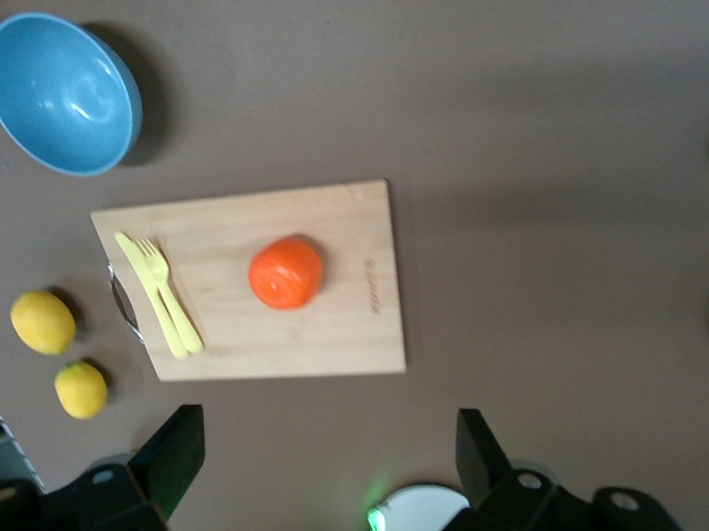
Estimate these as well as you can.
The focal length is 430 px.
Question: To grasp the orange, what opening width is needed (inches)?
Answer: Roughly 3.1 inches

